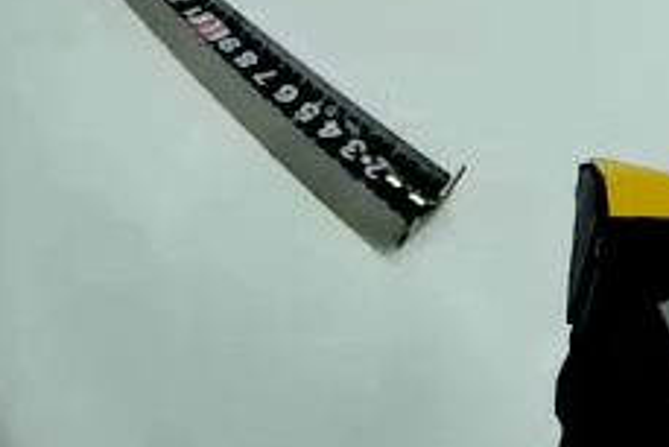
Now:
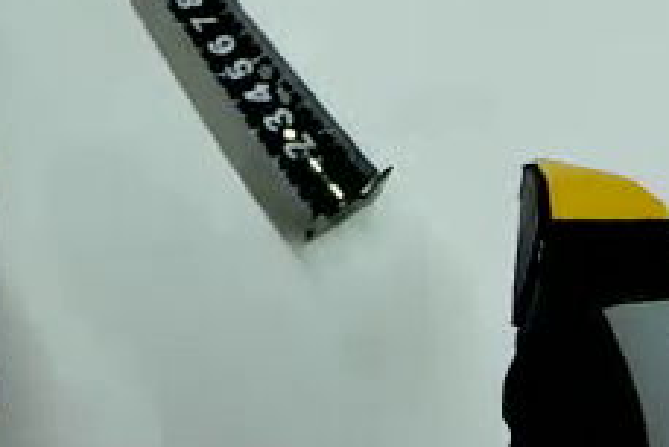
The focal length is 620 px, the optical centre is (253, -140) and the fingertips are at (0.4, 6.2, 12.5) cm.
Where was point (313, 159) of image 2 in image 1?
[390, 176]
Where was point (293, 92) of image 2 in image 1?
[361, 123]
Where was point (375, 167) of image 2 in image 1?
[448, 172]
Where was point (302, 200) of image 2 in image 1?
[392, 211]
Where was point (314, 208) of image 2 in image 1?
[405, 216]
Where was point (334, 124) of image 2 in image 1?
[404, 144]
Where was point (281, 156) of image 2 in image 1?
[365, 178]
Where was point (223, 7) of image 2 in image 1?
[279, 60]
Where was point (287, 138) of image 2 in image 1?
[365, 163]
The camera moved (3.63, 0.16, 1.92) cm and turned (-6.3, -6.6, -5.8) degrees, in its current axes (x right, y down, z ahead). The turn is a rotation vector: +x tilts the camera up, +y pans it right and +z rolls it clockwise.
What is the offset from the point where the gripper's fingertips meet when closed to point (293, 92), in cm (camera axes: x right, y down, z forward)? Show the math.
In image 1: (361, 123)
Lens distortion: large, but it mostly cancels out here
Corrected for the turn = (361, 123) rotated by (6.3, 6.6, 5.8) degrees = (407, 64)
Shift in x = 407 - 293 = 114 px
Pixels from centre = 407 - 253 = 154 px
Depth = (focal length * move right - pixels from centre * move ahead) / shift = (620 * 3.63 - 154 * 1.92) / 114 = (2250.6 - 295.68) / 114 = 1954.92 / 114 = 17.1 cm
Right of the camera: about 1.2 cm
Down from the camera: about 6.7 cm
From the fingertips = (right, down, depth) - fingertips = (1.2, 6.7, 17.1) - (0.4, 6.2, 12.5) = (0.8, 0.5, 4.6) cm
Between the fingers? no
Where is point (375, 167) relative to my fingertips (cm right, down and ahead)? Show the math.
In image 1: (448, 172)
Lens distortion: too large to triangulate
Estimated depth: about 14.8 cm
Right of the camera: about 3.2 cm
Down from the camera: about 8.2 cm
From the fingertips = (right, down, depth) - fingertips = (3.2, 8.2, 14.8) - (0.4, 6.2, 12.5) = (2.8, 2.0, 2.3) cm
Between the fingers? no
